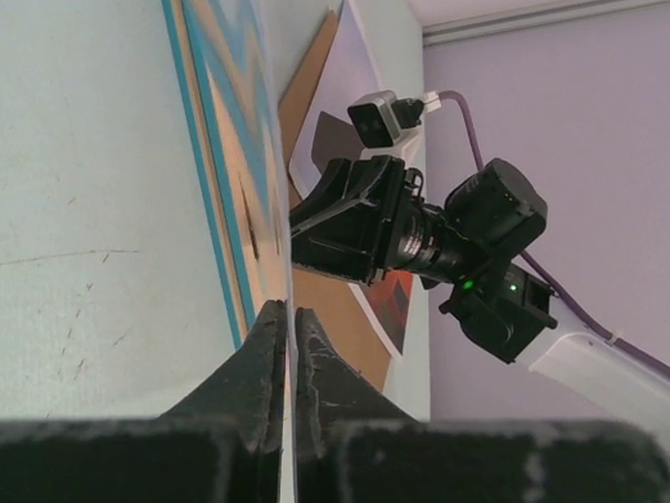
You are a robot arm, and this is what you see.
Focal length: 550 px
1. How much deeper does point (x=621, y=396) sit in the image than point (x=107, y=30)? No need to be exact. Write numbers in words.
Nineteen centimetres
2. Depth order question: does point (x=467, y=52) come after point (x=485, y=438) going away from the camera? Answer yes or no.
Yes
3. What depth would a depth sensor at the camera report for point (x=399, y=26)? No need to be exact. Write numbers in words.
Eighty-five centimetres
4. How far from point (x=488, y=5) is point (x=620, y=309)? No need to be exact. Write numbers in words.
Fifty-three centimetres
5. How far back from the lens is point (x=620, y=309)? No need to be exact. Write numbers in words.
Ninety centimetres
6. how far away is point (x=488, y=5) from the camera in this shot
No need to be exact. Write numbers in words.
Ninety-one centimetres
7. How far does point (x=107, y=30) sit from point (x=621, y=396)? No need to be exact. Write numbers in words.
Forty-nine centimetres
